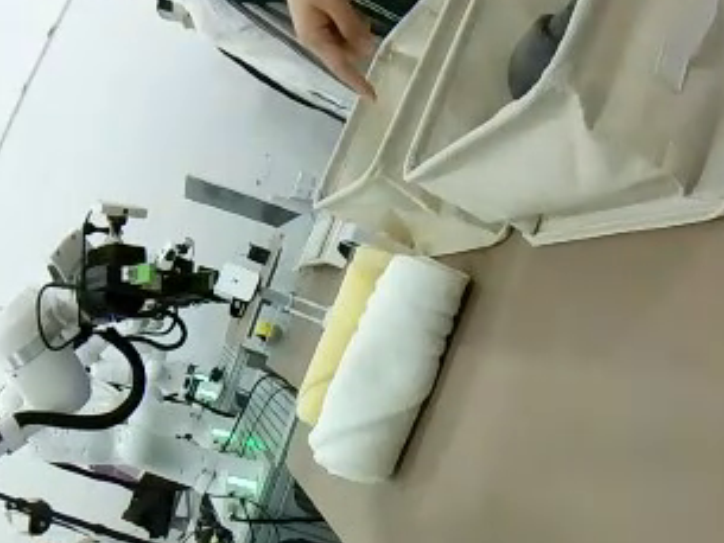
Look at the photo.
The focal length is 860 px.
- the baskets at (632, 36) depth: 0.41 meters
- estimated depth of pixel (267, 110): 4.81 meters
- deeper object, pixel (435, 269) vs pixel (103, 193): pixel (103, 193)
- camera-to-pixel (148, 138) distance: 4.63 meters
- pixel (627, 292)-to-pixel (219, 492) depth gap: 1.82 meters
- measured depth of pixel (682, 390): 0.41 meters
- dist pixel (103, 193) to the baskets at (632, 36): 4.41 meters
